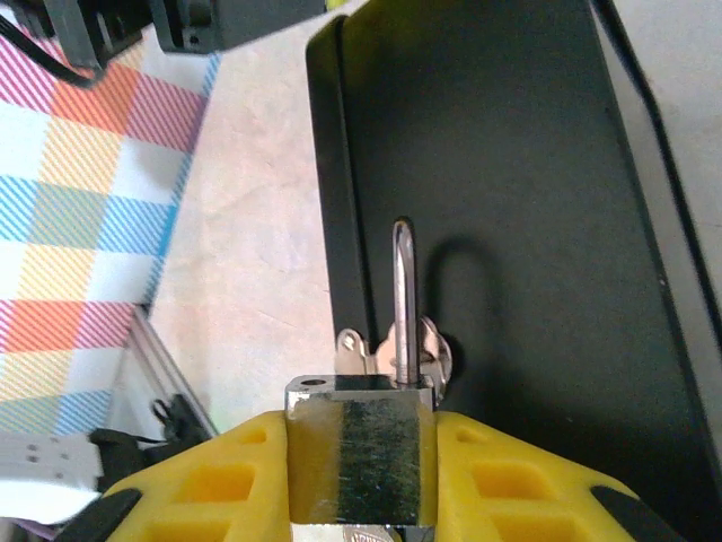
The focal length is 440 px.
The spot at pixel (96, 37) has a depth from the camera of 0.119 meters.
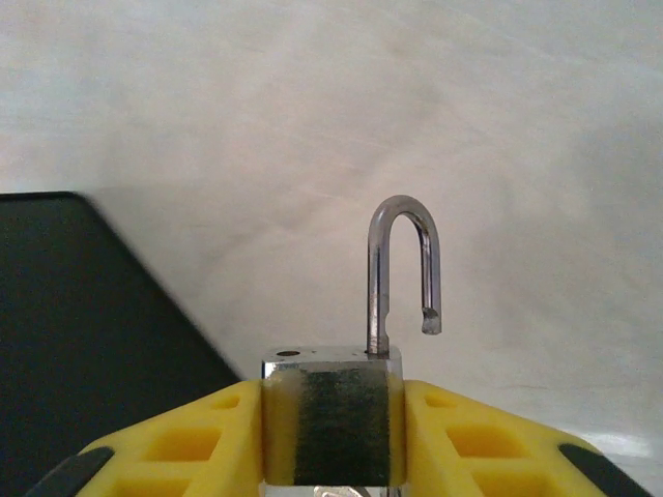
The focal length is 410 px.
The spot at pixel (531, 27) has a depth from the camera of 0.126 meters.
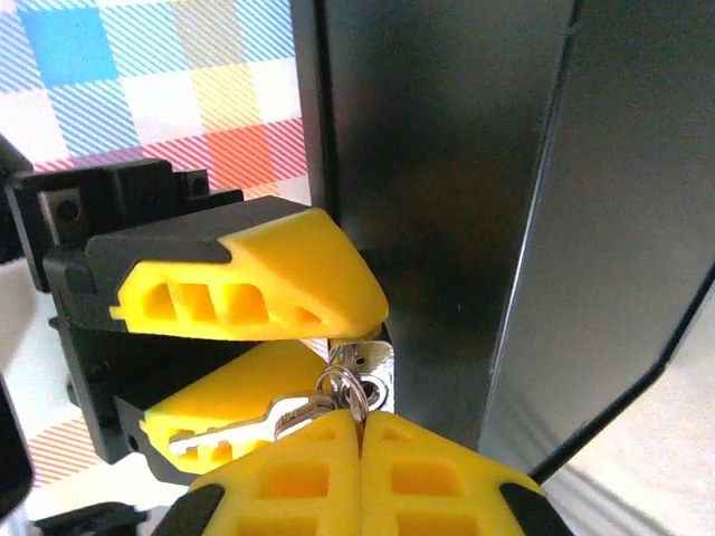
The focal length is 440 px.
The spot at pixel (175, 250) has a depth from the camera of 0.101 meters.
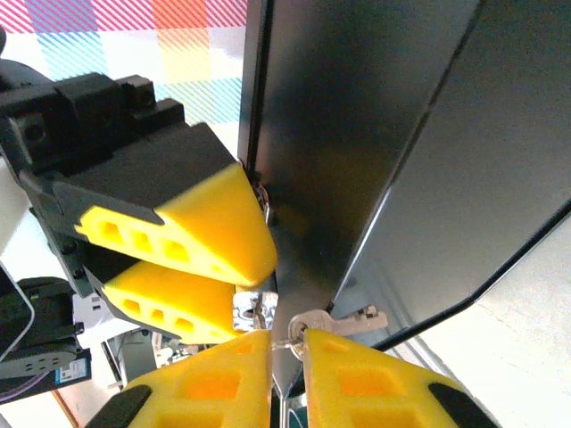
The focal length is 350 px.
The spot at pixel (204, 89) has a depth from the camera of 0.663 meters.
